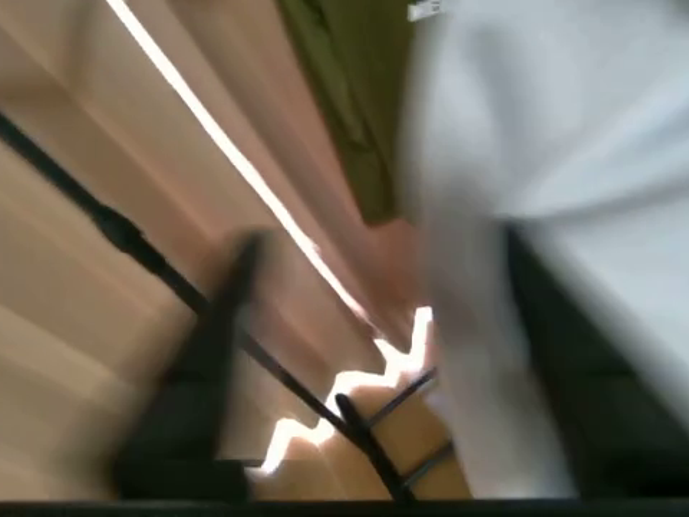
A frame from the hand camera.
Question: Guess how far point (x=184, y=213) is from the lens. Tell me briefly.
Answer: That's 78.1 cm.

Question: Compute the depth of point (x=327, y=315) in camera coordinates. Tell me briefly.
Answer: That's 100.8 cm.

Question: Camera distance of point (x=167, y=29)? Tell me briefly.
Answer: I'd say 56.0 cm.

Question: What distance is point (x=180, y=253) from the camera at? Tell me briefly.
Answer: Estimated at 78.8 cm.

Question: How far into the scene is point (x=114, y=361), counting from the camera? Tell me briefly.
Answer: Looks like 80.3 cm.

Question: How much distance separates the camera from point (x=356, y=319)? Tell me briefly.
Answer: Its depth is about 102.8 cm.

Question: Guess how far point (x=392, y=224) is from the lens. Tell me briefly.
Answer: The camera is 93.7 cm from point (x=392, y=224).

